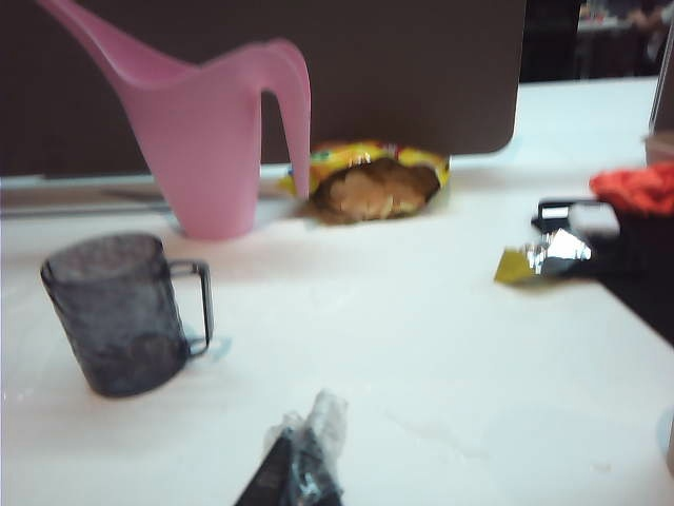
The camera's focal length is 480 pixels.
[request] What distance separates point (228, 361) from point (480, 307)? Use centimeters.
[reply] roughly 21.4 centimeters
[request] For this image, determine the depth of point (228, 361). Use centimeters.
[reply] Around 37.0 centimeters.
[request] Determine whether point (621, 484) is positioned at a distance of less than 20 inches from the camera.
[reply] Yes.
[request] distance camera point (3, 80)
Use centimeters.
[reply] Point (3, 80) sits about 72.5 centimeters away.
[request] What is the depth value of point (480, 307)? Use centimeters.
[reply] About 41.1 centimeters.
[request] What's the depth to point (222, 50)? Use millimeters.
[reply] Around 664 millimeters.
